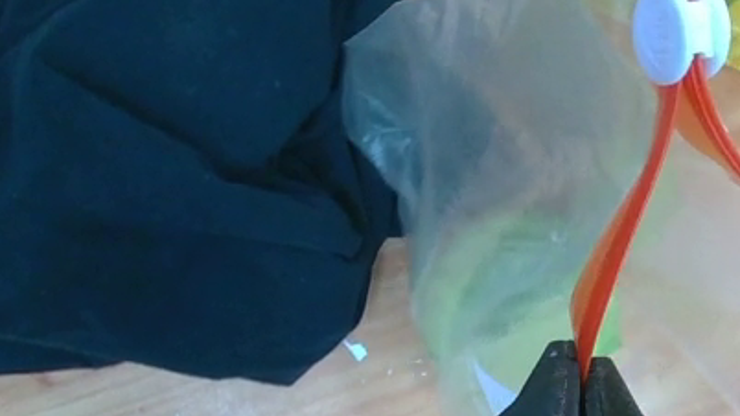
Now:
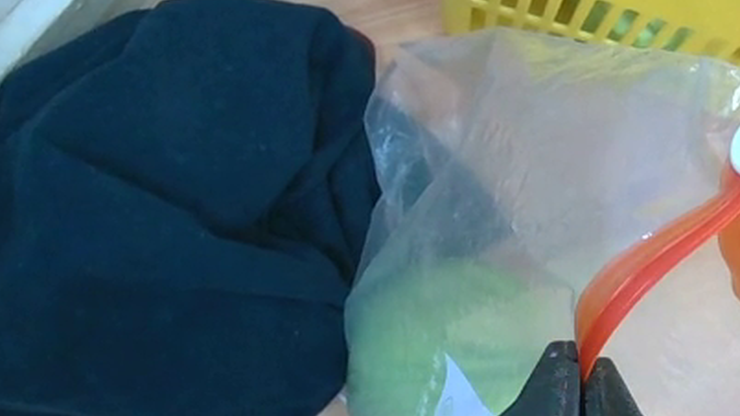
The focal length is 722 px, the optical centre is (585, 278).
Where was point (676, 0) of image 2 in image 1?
out of view
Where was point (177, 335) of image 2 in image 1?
[178, 276]
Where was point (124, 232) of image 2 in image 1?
[124, 169]
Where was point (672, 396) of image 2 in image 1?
[682, 369]
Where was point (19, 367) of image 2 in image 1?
[12, 301]
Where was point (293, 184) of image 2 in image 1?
[308, 123]
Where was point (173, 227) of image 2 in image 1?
[177, 166]
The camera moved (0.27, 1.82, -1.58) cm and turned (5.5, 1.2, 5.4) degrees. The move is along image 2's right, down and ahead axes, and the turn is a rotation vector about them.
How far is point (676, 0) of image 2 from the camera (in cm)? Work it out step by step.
Match in image 1: out of view, so can't triangulate
Depth by eye: about 32.3 cm
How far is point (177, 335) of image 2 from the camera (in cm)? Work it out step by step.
Match in image 1: (178, 276)
Lens distortion: small
Without the rotation = (178, 276) rotated by (-5.5, -1.2, -5.4) degrees = (160, 386)
Shift in y = 386 - 335 = 51 px
Pixels from centre = 386 - 278 = 108 px
Depth = (focal length * move down - pixels from centre * move ahead) / shift = (722 * 1.82 - 108 * (-1.58)) / 51 = (1314.04 - (-170.64)) / 51 = 1484.68 / 51 = 29.1 cm
